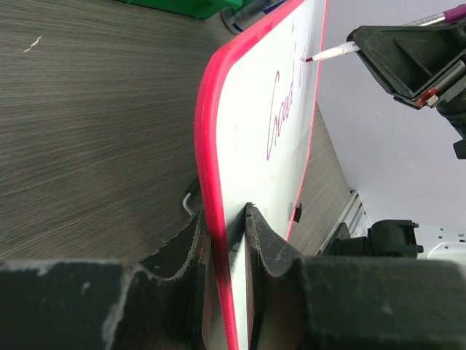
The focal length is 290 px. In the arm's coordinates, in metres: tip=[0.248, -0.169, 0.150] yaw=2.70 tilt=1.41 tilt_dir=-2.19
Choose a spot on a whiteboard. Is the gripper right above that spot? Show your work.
Whiteboard: at (256, 105)
Spot straight below the gripper: (103, 249)
Error right in the picture ≈ -0.013 m (measured in the arm's xy plane; from this camera angle, the point appears right of the landing spot)
Error up in the picture ≈ 0.045 m
Picture right, in the arm's axes = (cos(yaw), sin(yaw)) = (cos(2.70), sin(2.70)) = (-0.904, 0.427)
Picture up, in the arm's axes = (-sin(yaw), cos(yaw)) = (-0.427, -0.904)
Move = error right · picture right + error up · picture up = -0.013 · (-0.904, 0.427) + 0.045 · (-0.427, -0.904) = (-0.007, -0.046) m
New position = tip + move = (0.248, -0.169) + (-0.007, -0.046) = (0.241, -0.215) m
Distance to move = √((-0.007)² + (-0.046)²) = 0.047 m
Lined up (within 0.02 m)? 0.047 ≥ 0.02, so no
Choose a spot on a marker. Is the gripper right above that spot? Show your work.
Marker: at (453, 17)
Spot straight below the gripper: (103, 249)
Error right in the picture ≈ 0.165 m
Error up in the picture ≈ 0.202 m
Picture right, in the arm's axes = (cos(yaw), sin(yaw)) = (cos(2.70), sin(2.70)) = (-0.904, 0.427)
Picture up, in the arm's axes = (-sin(yaw), cos(yaw)) = (-0.427, -0.904)
Move = error right · picture right + error up · picture up = 0.165 · (-0.904, 0.427) + 0.202 · (-0.427, -0.904) = (-0.235, -0.112) m
New position = tip + move = (0.248, -0.169) + (-0.235, -0.112) = (0.013, -0.281) m
Distance to move = √((-0.235)² + (-0.112)²) = 0.260 m
Lined up (within 0.02 m)? 0.260 ≥ 0.02, so no
